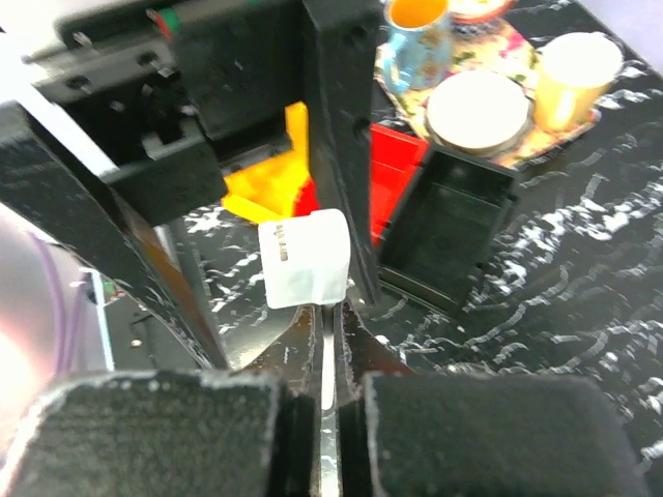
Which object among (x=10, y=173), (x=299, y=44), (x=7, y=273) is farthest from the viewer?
(x=7, y=273)

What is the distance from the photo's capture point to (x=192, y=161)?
0.157 m

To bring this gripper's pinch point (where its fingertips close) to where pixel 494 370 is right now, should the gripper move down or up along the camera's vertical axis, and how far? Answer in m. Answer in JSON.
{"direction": "down", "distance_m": 0.117}

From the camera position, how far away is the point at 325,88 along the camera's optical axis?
0.128 meters

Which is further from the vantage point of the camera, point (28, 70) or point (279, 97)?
point (279, 97)

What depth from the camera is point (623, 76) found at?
566 millimetres

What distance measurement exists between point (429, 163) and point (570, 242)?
0.201 m

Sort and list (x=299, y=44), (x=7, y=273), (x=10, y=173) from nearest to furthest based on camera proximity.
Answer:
1. (x=10, y=173)
2. (x=299, y=44)
3. (x=7, y=273)

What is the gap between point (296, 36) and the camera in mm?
126

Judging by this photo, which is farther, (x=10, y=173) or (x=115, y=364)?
(x=115, y=364)

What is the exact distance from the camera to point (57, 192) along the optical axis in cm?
11.3

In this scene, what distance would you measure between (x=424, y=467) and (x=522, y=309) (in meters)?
0.503

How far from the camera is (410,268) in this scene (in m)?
0.530

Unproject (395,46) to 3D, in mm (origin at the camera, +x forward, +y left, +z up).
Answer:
(542, -80, 278)

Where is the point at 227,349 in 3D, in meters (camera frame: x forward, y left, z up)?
(0.547, 0.146, -0.130)

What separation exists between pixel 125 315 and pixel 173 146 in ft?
1.736

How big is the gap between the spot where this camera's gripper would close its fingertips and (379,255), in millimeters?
340

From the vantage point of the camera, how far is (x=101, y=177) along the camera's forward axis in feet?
0.478

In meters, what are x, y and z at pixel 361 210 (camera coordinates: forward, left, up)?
(0.160, -0.010, 0.017)

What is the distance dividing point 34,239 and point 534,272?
788 mm

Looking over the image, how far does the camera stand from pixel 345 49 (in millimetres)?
120

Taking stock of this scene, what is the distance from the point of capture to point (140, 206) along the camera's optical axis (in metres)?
0.166

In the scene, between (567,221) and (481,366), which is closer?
(481,366)

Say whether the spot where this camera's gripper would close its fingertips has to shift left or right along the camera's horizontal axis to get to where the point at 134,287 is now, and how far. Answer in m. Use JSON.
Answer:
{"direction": "left", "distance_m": 0.068}

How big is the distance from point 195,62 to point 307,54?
35mm

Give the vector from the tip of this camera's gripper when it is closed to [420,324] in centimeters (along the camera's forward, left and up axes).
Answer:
(35.5, -10.7, -7.0)

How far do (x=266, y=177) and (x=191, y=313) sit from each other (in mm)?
491
